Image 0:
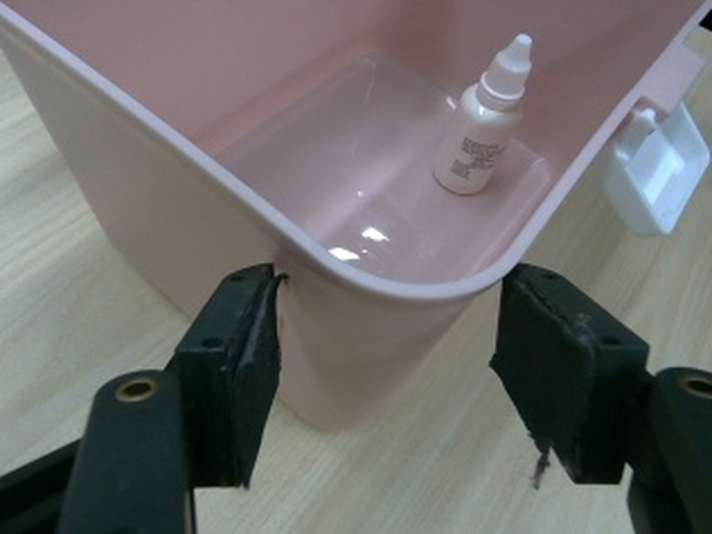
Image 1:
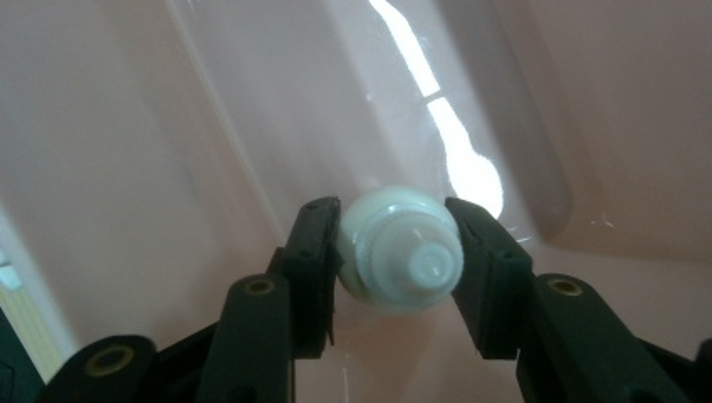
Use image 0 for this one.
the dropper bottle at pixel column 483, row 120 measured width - 2.8 centimeters
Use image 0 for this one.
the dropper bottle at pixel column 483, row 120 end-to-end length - 8.3 centimeters
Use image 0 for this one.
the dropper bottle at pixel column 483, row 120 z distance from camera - 22.4 centimeters
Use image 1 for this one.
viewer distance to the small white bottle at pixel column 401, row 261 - 7.3 centimeters
